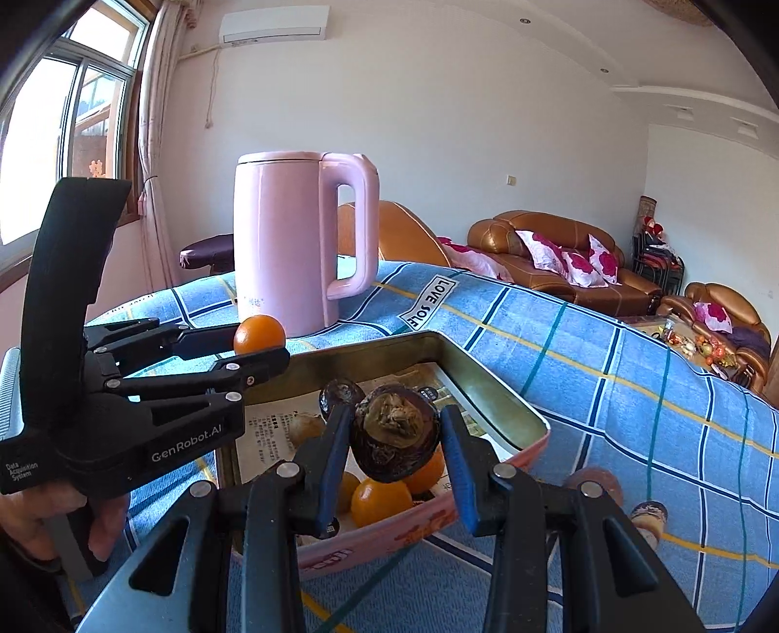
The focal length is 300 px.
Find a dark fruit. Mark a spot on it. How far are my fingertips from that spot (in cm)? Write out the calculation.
Where the fingertips would meet: pixel (395, 417), depth: about 12.9 cm
Dark fruit: pixel (396, 427), depth: about 10.7 cm
Forward = object depth - fingertip depth = 10.7 - 12.9 = -2.2 cm
Right of the fingertips: about 0.0 cm
Down from the fingertips: about -0.3 cm
Total distance = sqrt(forward^2 + right^2 + down^2) = sqrt((-2.2)^2 + 0.0^2 + (-0.3)^2) = 2.2 cm
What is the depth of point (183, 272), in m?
1.73
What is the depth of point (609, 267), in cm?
226.1
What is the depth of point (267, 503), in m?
0.06
